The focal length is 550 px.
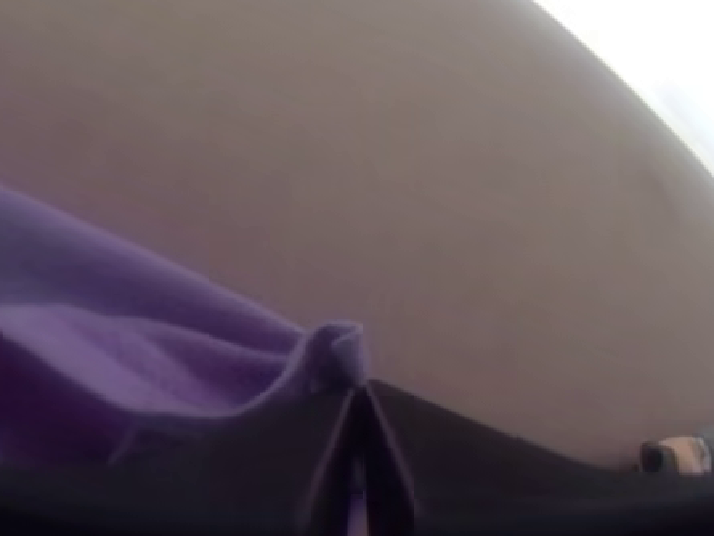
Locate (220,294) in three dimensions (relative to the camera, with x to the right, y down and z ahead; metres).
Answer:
(-0.045, 0.009, 0.179)

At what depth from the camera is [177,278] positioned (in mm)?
176

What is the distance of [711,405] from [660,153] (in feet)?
0.414

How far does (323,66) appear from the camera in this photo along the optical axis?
0.212 metres

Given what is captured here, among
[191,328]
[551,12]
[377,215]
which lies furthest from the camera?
[551,12]

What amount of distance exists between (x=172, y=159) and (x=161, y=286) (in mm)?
49

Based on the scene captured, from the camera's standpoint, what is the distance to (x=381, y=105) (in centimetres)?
21.4

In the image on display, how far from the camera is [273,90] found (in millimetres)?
205

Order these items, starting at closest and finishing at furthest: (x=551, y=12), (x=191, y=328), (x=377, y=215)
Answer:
(x=191, y=328)
(x=377, y=215)
(x=551, y=12)

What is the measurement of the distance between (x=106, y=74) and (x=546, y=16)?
208 mm

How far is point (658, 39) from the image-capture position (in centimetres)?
26.6

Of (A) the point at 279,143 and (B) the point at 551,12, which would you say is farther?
(B) the point at 551,12

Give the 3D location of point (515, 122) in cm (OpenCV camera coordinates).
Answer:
(6.8, -6.2, 22.6)

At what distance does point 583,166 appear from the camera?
0.749 feet

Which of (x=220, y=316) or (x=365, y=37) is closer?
(x=220, y=316)

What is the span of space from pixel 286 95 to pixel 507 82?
99 millimetres

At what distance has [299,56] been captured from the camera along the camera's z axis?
0.211 metres

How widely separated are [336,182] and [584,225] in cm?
10.7

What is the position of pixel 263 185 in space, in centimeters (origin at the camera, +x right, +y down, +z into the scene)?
(-3.4, -3.0, 19.6)

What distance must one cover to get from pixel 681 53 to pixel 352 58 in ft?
0.671

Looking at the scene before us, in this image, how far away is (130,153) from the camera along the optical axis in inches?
7.41

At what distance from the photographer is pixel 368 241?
7.85 inches

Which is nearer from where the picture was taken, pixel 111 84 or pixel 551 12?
pixel 111 84
